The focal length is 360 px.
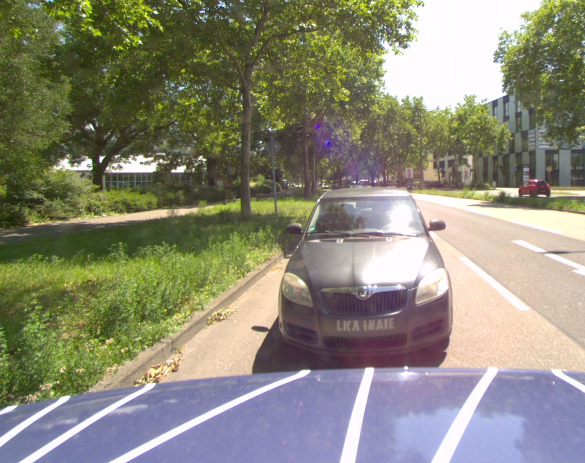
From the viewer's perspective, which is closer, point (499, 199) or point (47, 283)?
point (47, 283)

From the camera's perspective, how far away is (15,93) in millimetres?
14056

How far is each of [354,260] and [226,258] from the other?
3.75m

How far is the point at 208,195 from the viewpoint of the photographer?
29784 mm

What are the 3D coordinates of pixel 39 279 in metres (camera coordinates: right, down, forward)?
(-3.76, 0.67, 6.79)

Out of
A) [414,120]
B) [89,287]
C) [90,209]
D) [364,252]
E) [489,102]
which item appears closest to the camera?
[364,252]

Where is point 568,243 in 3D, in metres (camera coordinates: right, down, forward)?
(6.86, 0.37, 7.91)

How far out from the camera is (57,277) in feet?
23.3

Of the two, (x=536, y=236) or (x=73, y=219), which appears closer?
(x=536, y=236)

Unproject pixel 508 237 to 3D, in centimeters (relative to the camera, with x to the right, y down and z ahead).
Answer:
(610, 23, 931)

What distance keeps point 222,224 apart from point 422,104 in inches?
1800

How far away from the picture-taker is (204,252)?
8.38 meters

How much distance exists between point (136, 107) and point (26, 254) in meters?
6.32

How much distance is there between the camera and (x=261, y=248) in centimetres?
805

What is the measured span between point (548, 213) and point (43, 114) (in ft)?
68.8

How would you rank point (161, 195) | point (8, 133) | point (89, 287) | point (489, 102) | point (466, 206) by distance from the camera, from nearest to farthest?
point (89, 287), point (8, 133), point (466, 206), point (161, 195), point (489, 102)

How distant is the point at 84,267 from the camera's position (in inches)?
298

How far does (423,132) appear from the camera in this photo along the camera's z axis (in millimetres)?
51302

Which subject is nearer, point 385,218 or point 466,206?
point 385,218

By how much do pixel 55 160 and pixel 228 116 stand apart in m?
16.5

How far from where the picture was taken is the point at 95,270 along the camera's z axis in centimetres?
751

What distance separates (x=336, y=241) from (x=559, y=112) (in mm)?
29611

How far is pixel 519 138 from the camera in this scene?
189 feet
